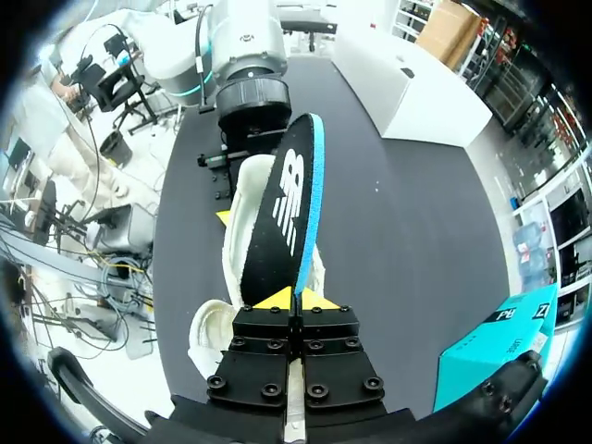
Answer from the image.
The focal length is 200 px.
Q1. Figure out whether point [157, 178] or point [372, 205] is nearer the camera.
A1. point [372, 205]

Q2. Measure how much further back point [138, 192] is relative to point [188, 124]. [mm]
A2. 761 millimetres

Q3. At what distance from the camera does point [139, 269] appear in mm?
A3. 736 millimetres

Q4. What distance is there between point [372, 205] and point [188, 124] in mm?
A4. 387 millimetres

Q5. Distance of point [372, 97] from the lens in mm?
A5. 324 millimetres

